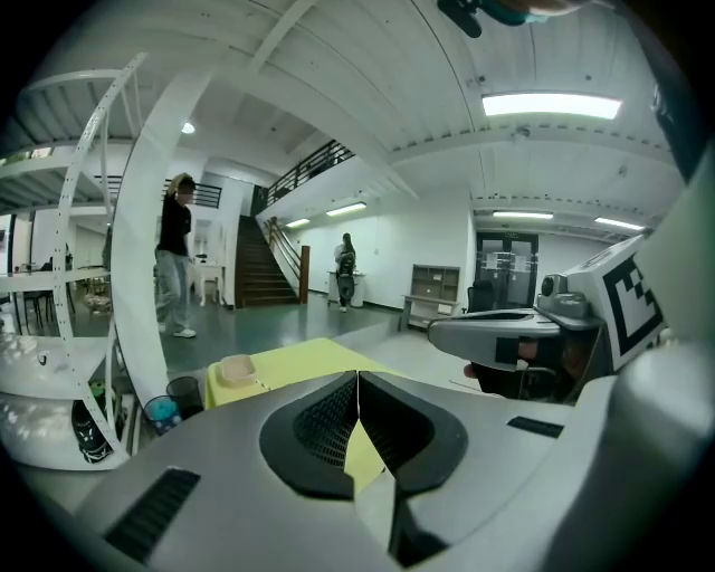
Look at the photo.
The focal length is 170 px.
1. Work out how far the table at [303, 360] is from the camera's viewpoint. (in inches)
Approx. 28.4 inches.
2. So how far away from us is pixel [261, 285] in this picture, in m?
Approx. 3.447 metres.
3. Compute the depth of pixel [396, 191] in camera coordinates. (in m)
Approx. 3.298 metres.
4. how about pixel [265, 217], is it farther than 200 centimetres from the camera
Yes.
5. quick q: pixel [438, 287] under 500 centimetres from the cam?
Yes.
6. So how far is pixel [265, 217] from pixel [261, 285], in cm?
Approx. 309.6 centimetres.
